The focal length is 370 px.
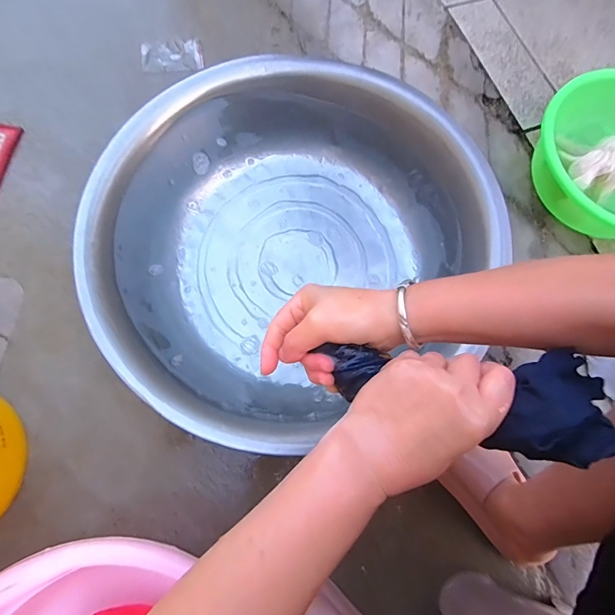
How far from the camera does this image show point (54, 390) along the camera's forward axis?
550 millimetres

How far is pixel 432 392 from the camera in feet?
0.71

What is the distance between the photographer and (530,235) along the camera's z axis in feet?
2.07

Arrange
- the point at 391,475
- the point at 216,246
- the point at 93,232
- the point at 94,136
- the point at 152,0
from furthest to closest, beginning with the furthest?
the point at 152,0, the point at 94,136, the point at 216,246, the point at 93,232, the point at 391,475

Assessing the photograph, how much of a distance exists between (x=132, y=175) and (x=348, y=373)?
1.394 feet

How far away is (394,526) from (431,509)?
6.1 cm

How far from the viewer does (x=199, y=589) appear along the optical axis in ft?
0.60

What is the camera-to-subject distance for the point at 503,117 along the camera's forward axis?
2.259 feet

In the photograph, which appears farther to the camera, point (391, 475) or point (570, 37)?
point (570, 37)

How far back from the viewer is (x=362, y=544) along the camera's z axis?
53.7 centimetres

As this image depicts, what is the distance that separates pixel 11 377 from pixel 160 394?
308 mm

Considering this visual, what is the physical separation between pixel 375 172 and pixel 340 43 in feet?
1.16

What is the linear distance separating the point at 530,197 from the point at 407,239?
0.784 ft

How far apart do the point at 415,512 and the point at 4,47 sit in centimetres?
120.6

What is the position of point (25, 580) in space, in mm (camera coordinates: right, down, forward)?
(-277, 268, 362)

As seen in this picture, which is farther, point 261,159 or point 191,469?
point 261,159

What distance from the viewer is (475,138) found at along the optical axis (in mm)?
680

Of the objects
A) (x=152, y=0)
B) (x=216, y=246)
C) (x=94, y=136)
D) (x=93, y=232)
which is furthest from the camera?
(x=152, y=0)

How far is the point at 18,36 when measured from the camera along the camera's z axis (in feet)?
2.64

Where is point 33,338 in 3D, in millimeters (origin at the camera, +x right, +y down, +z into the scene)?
(-427, 48, 574)

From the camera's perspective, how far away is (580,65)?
73.2 cm

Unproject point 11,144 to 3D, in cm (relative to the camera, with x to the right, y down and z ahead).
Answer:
(-54.1, -29.7, 67.3)
